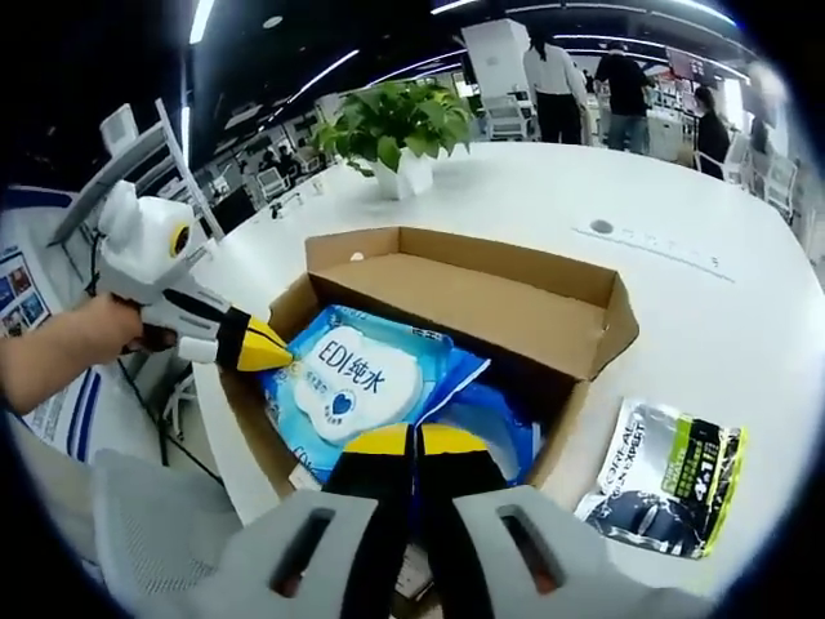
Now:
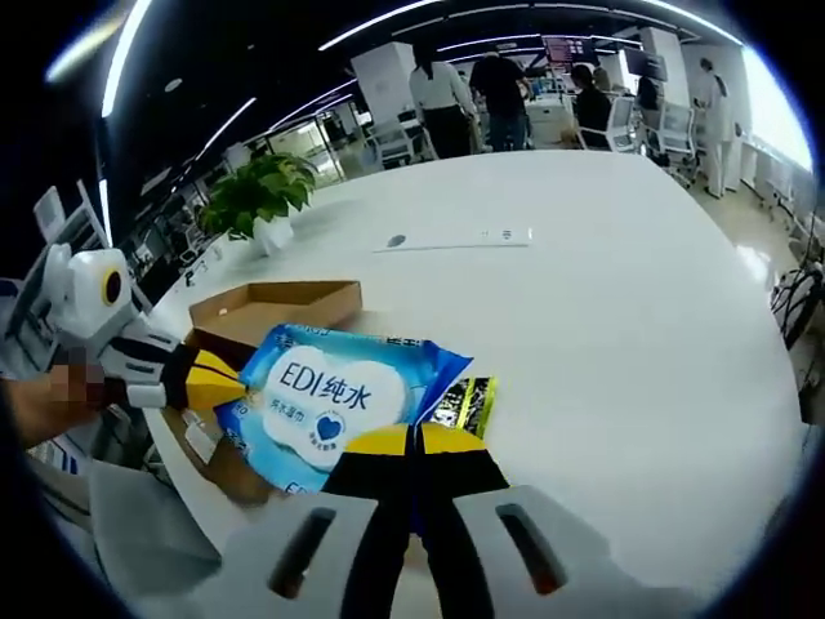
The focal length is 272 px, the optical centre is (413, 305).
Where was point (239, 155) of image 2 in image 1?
[333, 105]
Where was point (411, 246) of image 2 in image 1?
[625, 240]
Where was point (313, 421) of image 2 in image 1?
moved
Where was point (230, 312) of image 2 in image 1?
[366, 260]
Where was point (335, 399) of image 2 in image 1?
moved
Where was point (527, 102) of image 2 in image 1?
[648, 111]
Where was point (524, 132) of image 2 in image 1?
[641, 140]
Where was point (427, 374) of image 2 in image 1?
moved
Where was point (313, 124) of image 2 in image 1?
hidden
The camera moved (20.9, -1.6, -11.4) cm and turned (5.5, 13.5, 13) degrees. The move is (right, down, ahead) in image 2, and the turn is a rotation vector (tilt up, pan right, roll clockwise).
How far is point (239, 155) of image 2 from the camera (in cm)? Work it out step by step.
In image 1: (333, 105)
Lens distortion: too large to triangulate
Estimated depth ≈ 470.8 cm
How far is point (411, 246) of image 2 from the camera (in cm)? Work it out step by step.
In image 1: (625, 240)
Lens distortion: too large to triangulate
Estimated depth ≈ 48.8 cm
